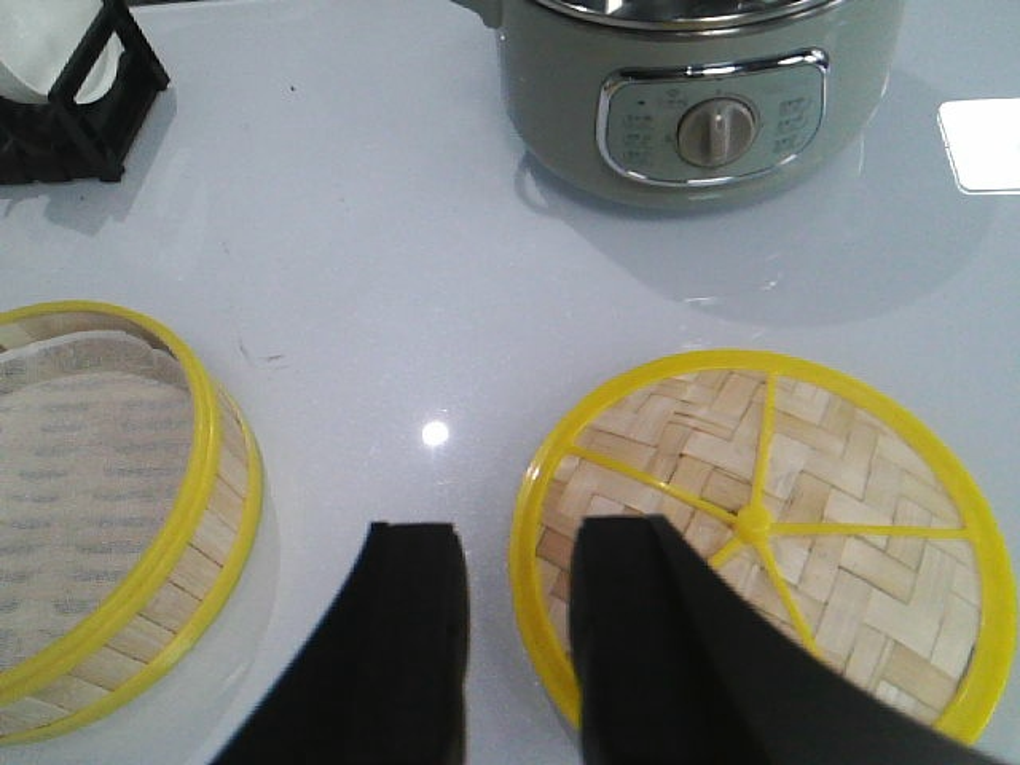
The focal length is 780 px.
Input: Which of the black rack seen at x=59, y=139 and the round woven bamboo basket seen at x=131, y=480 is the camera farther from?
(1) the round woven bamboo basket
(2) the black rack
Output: (2)
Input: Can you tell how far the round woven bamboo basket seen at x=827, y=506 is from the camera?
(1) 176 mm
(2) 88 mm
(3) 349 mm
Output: (3)
